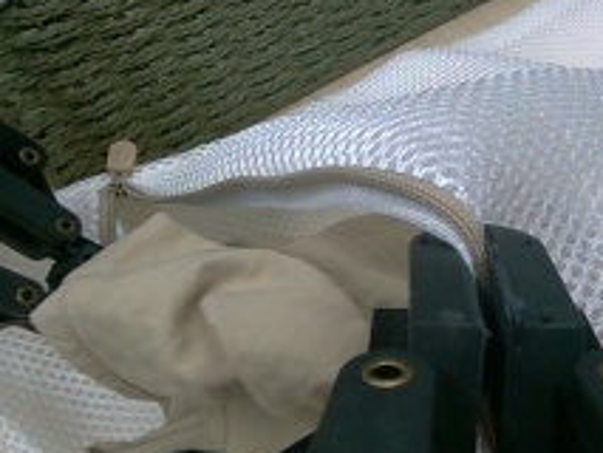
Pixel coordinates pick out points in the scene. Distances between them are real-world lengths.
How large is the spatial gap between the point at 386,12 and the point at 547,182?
19.0 cm

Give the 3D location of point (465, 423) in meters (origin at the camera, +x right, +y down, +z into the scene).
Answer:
(0.021, 0.025, 0.076)

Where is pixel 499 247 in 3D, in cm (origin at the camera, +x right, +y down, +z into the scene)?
(3.3, 0.4, 9.8)

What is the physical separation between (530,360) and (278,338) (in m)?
0.054

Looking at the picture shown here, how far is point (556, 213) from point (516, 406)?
0.105m

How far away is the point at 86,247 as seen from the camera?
199 millimetres

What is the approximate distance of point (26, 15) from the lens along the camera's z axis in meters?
0.238

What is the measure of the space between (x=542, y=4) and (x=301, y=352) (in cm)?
32.5

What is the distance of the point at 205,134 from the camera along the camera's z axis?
0.323 meters

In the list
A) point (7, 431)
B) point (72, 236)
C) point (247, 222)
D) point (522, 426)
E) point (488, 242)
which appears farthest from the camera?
point (7, 431)

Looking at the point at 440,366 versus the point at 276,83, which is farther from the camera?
the point at 276,83

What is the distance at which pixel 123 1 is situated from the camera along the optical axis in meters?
0.251

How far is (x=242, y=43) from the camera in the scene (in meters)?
0.295

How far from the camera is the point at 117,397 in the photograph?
0.260m

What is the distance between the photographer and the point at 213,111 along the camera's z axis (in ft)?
1.032

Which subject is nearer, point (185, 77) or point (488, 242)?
point (488, 242)

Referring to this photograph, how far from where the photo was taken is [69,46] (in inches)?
10.04

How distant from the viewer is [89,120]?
0.929 ft

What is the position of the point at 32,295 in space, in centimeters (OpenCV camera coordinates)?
(-7.1, 1.9, 18.3)

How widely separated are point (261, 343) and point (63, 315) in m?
0.054

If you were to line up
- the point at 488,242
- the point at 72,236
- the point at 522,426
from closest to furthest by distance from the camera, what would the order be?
the point at 522,426 → the point at 488,242 → the point at 72,236

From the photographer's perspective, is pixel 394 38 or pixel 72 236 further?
pixel 394 38

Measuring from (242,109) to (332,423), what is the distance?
0.895 feet
